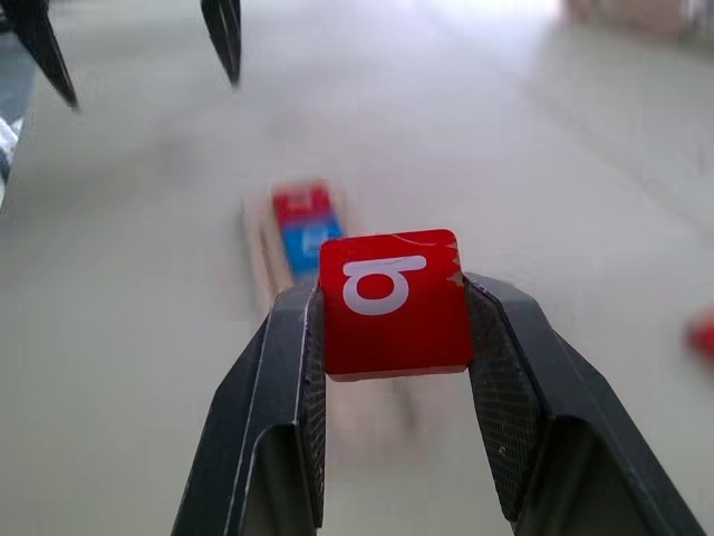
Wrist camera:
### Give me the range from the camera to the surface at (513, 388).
0.07 m

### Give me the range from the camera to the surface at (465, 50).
0.42 m

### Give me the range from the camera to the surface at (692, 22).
0.36 m

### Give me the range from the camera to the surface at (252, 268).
0.25 m

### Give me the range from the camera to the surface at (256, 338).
0.07 m

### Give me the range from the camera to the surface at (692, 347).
0.19 m

